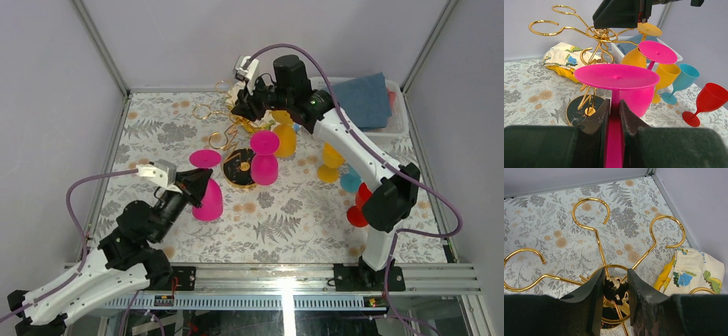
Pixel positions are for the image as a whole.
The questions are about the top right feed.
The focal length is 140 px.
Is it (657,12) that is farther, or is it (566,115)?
(657,12)

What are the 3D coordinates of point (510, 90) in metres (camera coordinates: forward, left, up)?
(0.473, 0.375, -0.015)

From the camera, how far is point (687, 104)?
24.39 inches

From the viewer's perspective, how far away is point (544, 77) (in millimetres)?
549

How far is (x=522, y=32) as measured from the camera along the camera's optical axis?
0.554 m

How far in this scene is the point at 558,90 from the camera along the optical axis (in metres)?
0.517

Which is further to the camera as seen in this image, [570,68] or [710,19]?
[710,19]

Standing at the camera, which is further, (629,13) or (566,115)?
(566,115)

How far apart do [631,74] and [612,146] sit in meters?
0.069

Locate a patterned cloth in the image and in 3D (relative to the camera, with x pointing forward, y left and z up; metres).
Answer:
[565,59], at (0.571, 0.217, 0.111)

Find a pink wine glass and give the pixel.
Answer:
[617,76]

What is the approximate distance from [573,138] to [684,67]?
0.585 metres

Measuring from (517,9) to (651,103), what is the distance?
2.069 ft

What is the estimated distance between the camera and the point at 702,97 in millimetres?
464

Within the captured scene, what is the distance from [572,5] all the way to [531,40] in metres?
0.241

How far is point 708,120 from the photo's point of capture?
1.883ft

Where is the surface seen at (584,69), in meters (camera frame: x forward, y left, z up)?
(0.124, 0.030, 0.015)

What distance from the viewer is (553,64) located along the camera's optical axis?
22.14 inches

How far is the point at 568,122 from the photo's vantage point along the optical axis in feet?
1.375
